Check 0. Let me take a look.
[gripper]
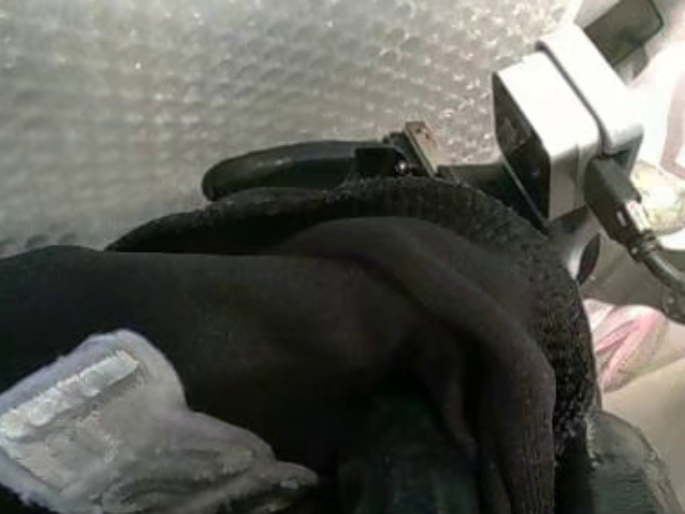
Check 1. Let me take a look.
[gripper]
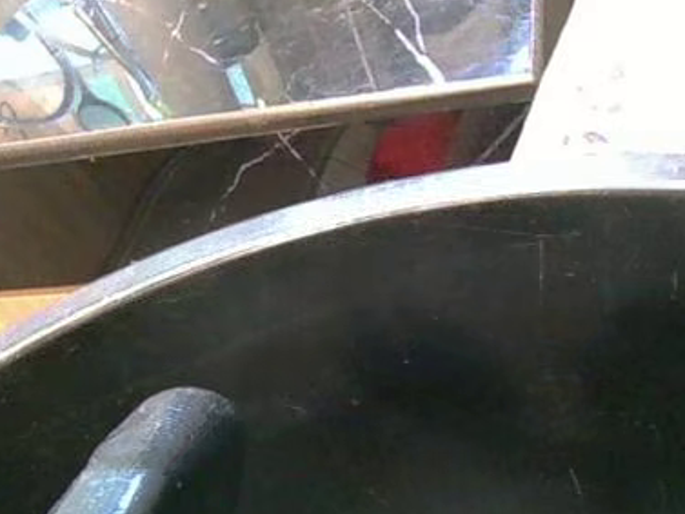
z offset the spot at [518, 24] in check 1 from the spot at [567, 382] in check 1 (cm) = 14.7
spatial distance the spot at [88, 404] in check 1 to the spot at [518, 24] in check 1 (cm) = 23.2
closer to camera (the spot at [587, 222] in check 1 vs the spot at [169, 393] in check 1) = spot at [169, 393] in check 1
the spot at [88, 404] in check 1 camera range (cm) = 15.2
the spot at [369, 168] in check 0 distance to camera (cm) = 17.3
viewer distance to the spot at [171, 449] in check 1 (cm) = 8.1
